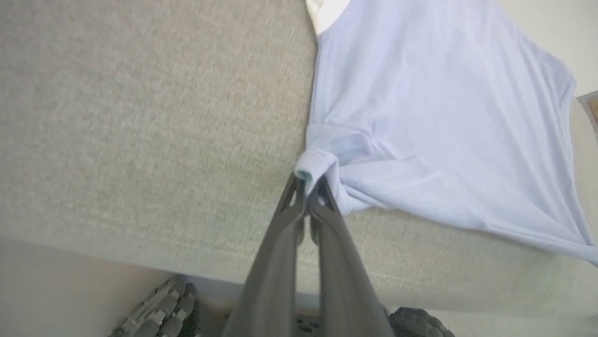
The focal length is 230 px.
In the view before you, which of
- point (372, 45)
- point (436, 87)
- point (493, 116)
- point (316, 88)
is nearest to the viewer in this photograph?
point (316, 88)

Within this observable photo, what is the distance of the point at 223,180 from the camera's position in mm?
158

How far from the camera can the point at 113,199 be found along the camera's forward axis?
13.6cm

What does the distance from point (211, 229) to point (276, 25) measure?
0.511 feet

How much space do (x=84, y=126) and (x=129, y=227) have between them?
0.065 meters

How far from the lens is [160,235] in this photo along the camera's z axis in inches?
5.77

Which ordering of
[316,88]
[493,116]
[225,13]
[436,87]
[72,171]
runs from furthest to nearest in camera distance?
1. [493,116]
2. [436,87]
3. [316,88]
4. [225,13]
5. [72,171]

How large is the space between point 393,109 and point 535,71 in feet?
0.833

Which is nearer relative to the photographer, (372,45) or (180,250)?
(180,250)

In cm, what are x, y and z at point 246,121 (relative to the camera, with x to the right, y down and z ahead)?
(-3.6, -2.8, 16.2)

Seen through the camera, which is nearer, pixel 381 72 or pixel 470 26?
pixel 381 72

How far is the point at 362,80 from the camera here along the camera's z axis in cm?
20.3

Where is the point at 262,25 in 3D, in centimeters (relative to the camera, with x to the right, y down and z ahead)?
(-2.6, -9.9, 16.6)

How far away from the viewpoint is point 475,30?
0.256m

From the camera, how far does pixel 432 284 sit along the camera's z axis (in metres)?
0.220

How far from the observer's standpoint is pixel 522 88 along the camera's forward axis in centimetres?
28.7

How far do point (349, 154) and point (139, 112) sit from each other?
15.3cm

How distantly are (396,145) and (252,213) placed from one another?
14.3cm

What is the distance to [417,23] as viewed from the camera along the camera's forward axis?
22.8 cm

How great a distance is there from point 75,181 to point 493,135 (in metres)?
0.386

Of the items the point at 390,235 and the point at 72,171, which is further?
the point at 390,235

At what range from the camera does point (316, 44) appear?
18.9cm

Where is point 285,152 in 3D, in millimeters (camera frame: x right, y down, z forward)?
(-9, -6, 174)
